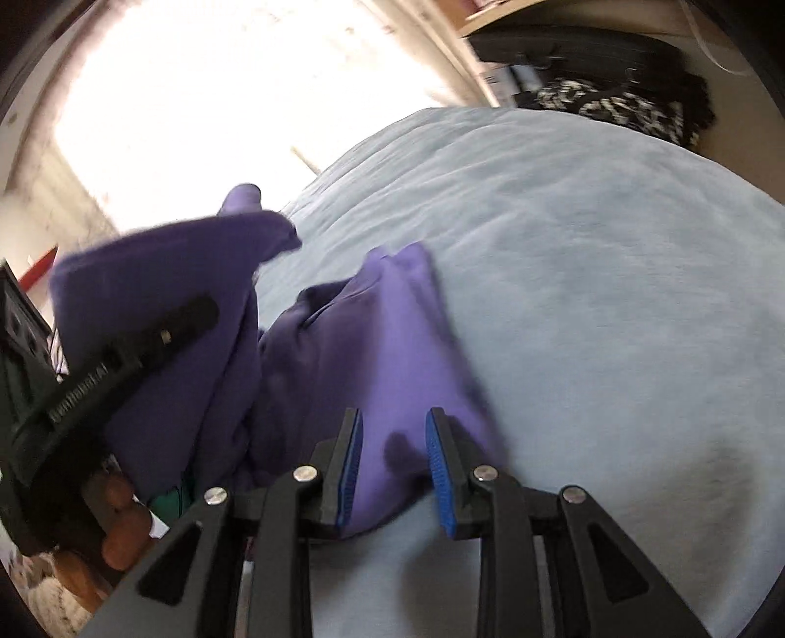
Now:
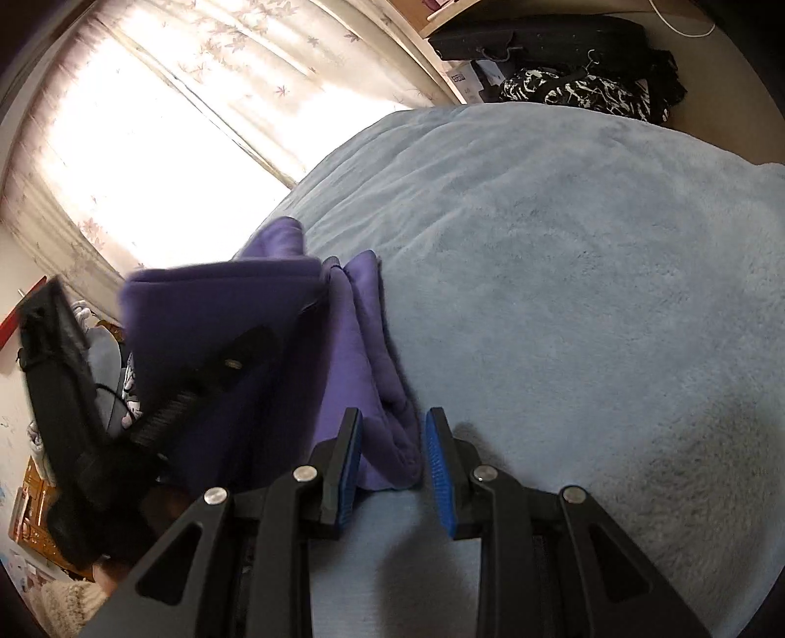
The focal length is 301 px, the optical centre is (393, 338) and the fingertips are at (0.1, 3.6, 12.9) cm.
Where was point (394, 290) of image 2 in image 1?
[452, 284]
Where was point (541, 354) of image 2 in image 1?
[611, 356]
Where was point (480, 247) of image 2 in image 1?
[541, 251]
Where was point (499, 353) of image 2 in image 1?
[570, 352]
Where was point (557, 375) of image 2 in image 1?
[623, 376]
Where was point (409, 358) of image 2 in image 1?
[475, 351]
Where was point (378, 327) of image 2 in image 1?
[440, 318]
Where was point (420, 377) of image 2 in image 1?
[489, 370]
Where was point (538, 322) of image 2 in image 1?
[606, 326]
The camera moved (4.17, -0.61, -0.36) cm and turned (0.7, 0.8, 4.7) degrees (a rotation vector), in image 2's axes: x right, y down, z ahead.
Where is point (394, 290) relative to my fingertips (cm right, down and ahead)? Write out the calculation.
Same point in image 1: (452, 284)
Lens distortion: small
Corrected for the turn = (452, 284) rotated by (-0.7, -0.8, -4.7) degrees = (443, 283)
Disparity in x = 443 - 394 = 49 px
Pixels from centre = 443 - 393 = 50 px
Depth = (focal length * move right - pixels from centre * move ahead) / disparity = (301 * 4.17 - 50 * (-0.36)) / 49 = (1255.17 - (-18)) / 49 = 1273.17 / 49 = 26.0 cm
Right of the camera = (x - centre x) * depth / focal length = (394 - 393) * 26.0 / 301 = 0.1 cm
Down from the camera = (y - centre y) * depth / focal length = (290 - 338) * 26.0 / 301 = -4.1 cm
From the fingertips = (right, down, depth) - fingertips = (0.1, -4.1, 26.0) - (0.1, 3.6, 12.9) = (0.0, -7.7, 13.1) cm
Between the fingers? no
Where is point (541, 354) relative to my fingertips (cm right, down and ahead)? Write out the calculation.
Same point in image 1: (611, 356)
Lens distortion: too large to triangulate
Depth: about 13.4 cm
Right of the camera: about 7.2 cm
Down from the camera: about 0.8 cm
From the fingertips = (right, down, depth) - fingertips = (7.2, 0.8, 13.4) - (0.1, 3.6, 12.9) = (7.1, -2.8, 0.5) cm
Between the fingers? no
